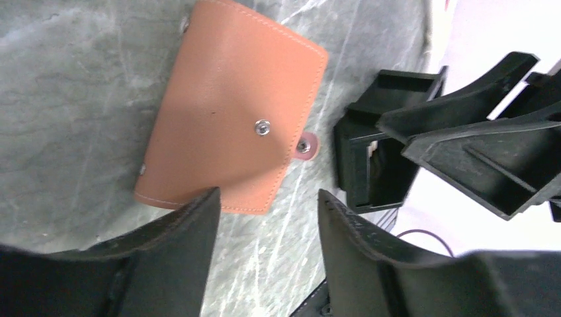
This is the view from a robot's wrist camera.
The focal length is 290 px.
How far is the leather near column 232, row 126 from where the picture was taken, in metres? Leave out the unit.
0.150
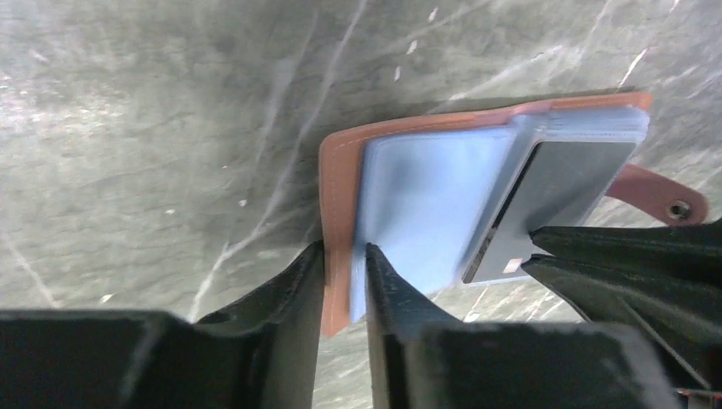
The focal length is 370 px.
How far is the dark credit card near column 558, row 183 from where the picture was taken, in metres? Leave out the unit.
0.156
